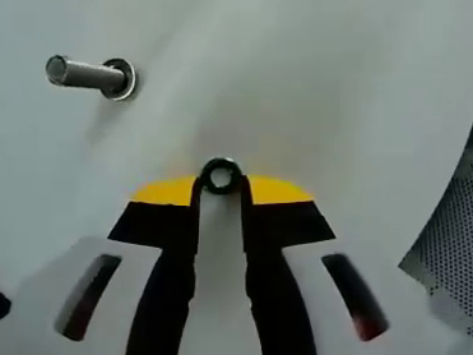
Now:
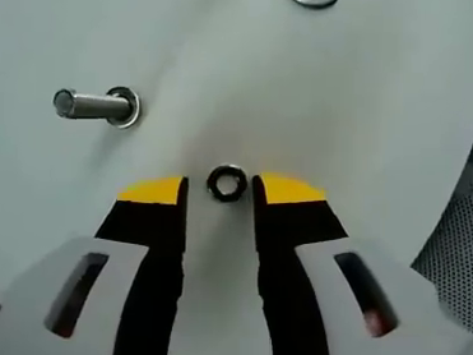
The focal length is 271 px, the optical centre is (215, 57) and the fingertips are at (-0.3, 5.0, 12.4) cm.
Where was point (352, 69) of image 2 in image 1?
[350, 41]
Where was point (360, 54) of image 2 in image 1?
[358, 26]
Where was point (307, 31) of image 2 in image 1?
[304, 1]
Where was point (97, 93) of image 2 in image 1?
[92, 63]
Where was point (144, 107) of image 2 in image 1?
[140, 79]
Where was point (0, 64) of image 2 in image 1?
out of view
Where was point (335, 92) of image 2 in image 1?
[333, 64]
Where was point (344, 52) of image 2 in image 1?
[342, 24]
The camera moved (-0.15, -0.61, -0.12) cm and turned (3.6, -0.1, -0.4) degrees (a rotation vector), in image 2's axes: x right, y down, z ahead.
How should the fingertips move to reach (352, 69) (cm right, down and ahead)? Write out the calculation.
Match in image 1: (350, 41)
Lens distortion: too large to triangulate
Depth ≈ 13.2 cm
Right of the camera ≈ 7.3 cm
Down from the camera ≈ 0.6 cm
From the fingertips = (right, down, depth) - fingertips = (7.3, 0.6, 13.2) - (-0.3, 5.0, 12.4) = (7.6, -4.4, 0.8) cm
Between the fingers? no
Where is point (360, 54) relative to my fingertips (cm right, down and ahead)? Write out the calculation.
Match in image 1: (358, 26)
Lens distortion: too large to triangulate
Depth ≈ 13.3 cm
Right of the camera ≈ 7.9 cm
Down from the camera ≈ -0.2 cm
From the fingertips = (right, down, depth) - fingertips = (7.9, -0.2, 13.3) - (-0.3, 5.0, 12.4) = (8.2, -5.2, 0.9) cm
Between the fingers? no
